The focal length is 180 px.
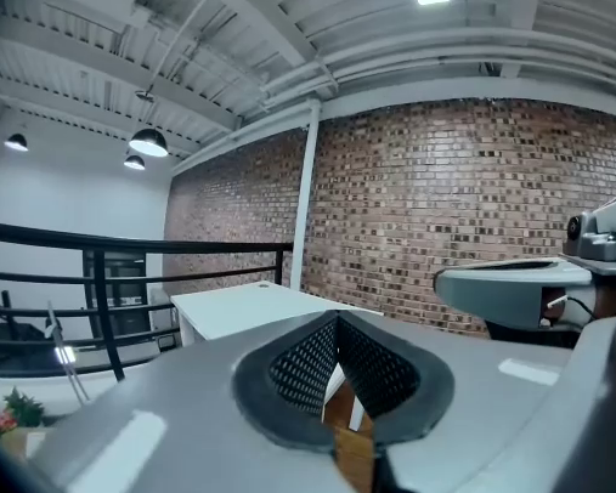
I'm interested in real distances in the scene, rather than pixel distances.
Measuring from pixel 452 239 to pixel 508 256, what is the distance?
44.9 cm

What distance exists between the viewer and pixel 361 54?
115.0cm

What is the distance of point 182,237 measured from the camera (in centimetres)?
411.9

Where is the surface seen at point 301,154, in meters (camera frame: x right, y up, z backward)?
(-0.091, 1.038, -1.942)

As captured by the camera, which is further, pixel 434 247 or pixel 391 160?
pixel 391 160

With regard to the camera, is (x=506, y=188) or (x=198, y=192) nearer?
(x=506, y=188)

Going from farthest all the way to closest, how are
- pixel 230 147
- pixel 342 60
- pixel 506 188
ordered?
pixel 230 147
pixel 342 60
pixel 506 188

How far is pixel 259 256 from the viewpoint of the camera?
7.685ft

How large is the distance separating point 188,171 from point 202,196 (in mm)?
1427

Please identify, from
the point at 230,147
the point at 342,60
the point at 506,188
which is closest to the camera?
the point at 506,188

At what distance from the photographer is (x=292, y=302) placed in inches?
36.33

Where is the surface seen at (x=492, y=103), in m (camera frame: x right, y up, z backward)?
(1.492, 1.157, -0.770)

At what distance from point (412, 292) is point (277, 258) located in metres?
1.25

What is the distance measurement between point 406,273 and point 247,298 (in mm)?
1143

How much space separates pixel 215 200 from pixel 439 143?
3351 mm

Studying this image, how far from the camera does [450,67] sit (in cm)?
96.6

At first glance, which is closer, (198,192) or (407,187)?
(407,187)

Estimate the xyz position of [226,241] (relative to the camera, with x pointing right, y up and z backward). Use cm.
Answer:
(-126.8, 6.7, -282.1)

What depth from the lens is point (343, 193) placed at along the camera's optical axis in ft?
5.39

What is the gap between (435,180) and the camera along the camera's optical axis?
115.4 cm

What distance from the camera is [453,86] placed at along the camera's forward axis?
36.80 inches

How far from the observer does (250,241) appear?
2444 millimetres

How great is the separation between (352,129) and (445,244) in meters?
1.38
